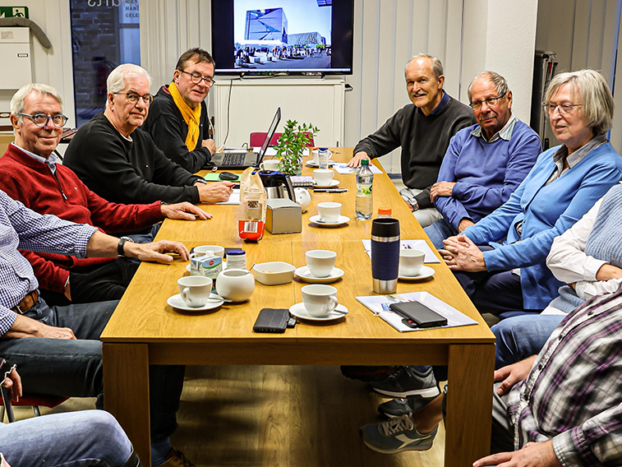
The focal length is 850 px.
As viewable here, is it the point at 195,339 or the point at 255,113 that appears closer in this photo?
the point at 195,339

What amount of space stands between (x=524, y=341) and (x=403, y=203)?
986mm

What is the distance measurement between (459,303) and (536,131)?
4918 millimetres

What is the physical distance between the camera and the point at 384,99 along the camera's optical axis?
696cm

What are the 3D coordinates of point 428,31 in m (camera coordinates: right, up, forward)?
(0.92, 1.58, 6.81)

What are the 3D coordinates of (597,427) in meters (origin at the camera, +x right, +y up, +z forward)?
(0.55, -0.37, 1.68)

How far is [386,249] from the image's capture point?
2.20 m

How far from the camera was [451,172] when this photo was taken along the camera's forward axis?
4.10 metres

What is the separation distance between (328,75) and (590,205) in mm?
4035

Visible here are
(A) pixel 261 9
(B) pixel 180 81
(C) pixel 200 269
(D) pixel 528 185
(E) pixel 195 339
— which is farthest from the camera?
(A) pixel 261 9

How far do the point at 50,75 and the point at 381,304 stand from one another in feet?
17.2

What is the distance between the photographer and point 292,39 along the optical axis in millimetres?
6600

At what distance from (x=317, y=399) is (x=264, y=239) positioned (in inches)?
30.5

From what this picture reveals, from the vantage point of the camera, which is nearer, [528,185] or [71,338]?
[71,338]

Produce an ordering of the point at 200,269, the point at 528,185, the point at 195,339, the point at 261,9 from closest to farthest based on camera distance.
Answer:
the point at 195,339
the point at 200,269
the point at 528,185
the point at 261,9

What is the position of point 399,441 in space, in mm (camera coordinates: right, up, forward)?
(275, -648, 2661)

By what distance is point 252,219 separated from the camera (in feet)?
8.95

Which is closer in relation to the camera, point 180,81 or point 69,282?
point 69,282

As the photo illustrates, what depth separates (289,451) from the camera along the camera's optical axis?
2.83 metres

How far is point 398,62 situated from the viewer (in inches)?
271

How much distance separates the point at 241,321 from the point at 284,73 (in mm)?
4832

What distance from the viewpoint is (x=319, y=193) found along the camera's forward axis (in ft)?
11.9

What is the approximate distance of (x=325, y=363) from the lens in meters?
1.95
